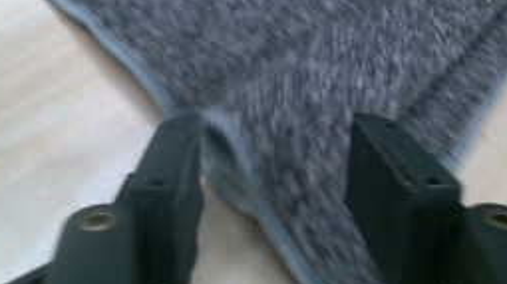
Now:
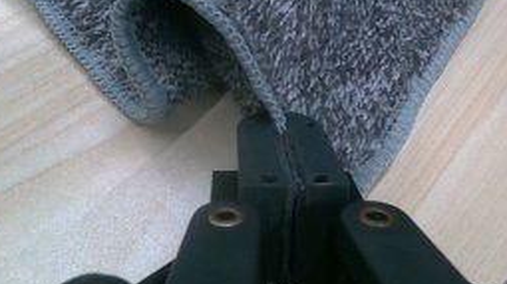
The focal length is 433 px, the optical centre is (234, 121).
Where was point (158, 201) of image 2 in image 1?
[69, 192]
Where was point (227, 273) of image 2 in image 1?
on the gripper
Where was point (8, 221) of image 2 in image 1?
out of view
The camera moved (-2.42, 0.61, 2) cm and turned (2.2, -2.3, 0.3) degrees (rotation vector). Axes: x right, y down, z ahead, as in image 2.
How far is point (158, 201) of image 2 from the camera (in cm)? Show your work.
In image 1: (69, 192)
Lens distortion: small
Corrected for the turn = (69, 192) rotated by (-2.2, 2.3, -0.3) degrees = (88, 209)
Shift in x = 88 − 158 = -70 px
Pixels from centre = 88 − 234 = -146 px
Depth = (focal length × move right − pixels from centre × move ahead) ÷ shift = (433 × (-2.42) − (-146) × 2) ÷ (-70) = (-1047.86 − (-292)) ÷ (-70) = -755.86 ÷ (-70) = 10.8 cm
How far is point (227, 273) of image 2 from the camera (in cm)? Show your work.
In image 1: it moves with the camera, so can't triangulate
Estimated depth ≈ 5.7 cm
